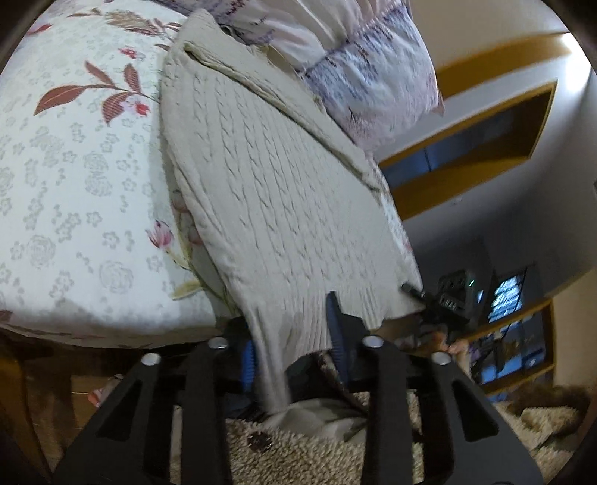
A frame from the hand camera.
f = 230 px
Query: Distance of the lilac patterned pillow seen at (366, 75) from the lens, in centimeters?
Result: Maybe 42.7 centimeters.
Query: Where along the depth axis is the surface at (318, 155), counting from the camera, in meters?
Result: Roughly 0.284 meters from the viewpoint.
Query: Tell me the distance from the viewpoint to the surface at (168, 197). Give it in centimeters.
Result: It's roughly 10.3 centimeters from the lens.
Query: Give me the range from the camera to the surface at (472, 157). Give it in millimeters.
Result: I'd estimate 1351 millimeters.
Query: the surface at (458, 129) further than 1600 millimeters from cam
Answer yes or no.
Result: No
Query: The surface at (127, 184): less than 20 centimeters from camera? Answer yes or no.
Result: Yes
